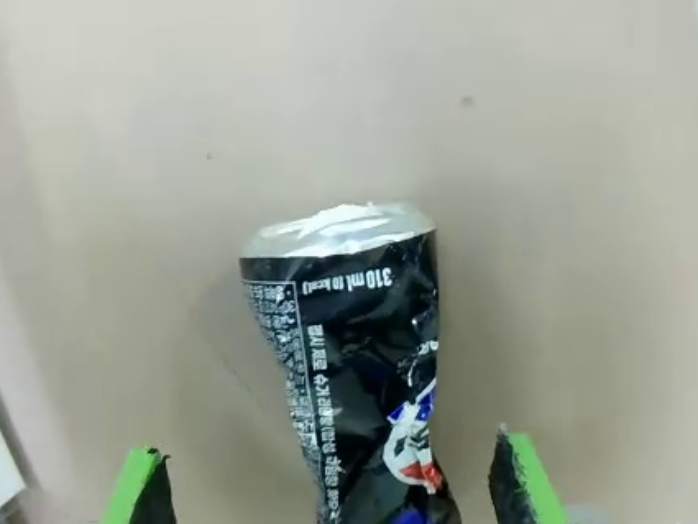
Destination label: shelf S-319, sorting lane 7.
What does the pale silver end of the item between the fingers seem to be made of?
It seems to be made of thin metal.
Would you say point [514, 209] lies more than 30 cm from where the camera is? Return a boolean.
false
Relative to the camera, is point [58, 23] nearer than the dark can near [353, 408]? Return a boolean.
false
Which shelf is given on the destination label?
The label gives shelf S-319.
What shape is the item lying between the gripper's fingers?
It is a crumpled cylinder, pinched in toward the middle.
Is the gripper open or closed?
It is open.
